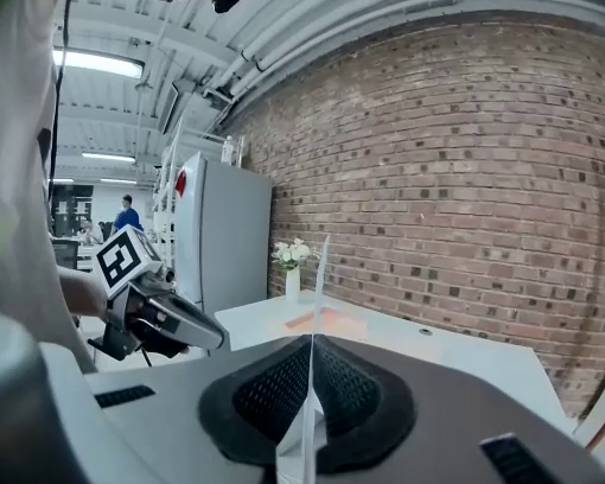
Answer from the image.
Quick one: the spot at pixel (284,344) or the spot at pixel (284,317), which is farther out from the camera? The spot at pixel (284,317) is the more distant one.
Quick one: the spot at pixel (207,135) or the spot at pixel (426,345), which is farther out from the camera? The spot at pixel (207,135) is the more distant one.
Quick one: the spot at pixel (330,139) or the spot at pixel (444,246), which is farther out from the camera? The spot at pixel (330,139) is the more distant one.
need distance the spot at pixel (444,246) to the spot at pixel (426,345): My estimate is 42.0 cm.
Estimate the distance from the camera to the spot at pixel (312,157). 114.8 cm, roughly.
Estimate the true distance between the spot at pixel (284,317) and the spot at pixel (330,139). The distance is about 106.3 cm.
